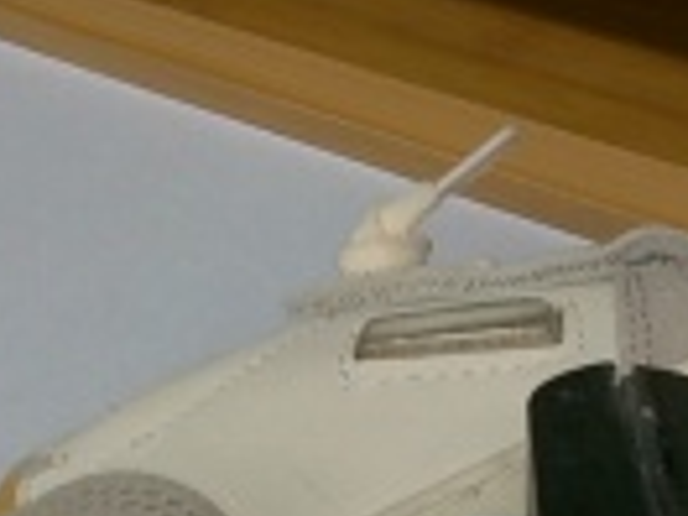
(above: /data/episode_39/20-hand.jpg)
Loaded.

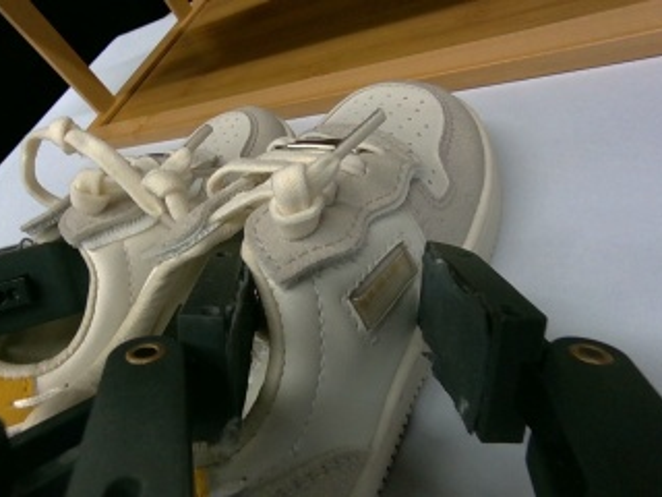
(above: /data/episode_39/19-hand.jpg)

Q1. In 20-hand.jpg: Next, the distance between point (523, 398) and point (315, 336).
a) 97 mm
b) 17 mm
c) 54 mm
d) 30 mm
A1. d

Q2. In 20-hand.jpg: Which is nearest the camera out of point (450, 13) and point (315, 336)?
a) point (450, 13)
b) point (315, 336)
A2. b

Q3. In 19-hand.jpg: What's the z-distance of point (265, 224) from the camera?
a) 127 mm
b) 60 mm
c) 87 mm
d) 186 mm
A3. c

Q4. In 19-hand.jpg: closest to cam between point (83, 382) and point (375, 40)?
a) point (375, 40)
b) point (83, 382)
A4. b

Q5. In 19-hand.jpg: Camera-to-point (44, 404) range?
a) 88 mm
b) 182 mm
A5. a

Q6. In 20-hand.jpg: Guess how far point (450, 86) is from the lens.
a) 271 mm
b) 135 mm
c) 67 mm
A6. a

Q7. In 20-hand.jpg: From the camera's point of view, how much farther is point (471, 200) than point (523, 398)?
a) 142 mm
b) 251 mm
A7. a

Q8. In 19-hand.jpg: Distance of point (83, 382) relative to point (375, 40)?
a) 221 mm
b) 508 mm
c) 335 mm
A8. a

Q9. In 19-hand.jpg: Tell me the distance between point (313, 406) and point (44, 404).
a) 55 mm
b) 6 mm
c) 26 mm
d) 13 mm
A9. a

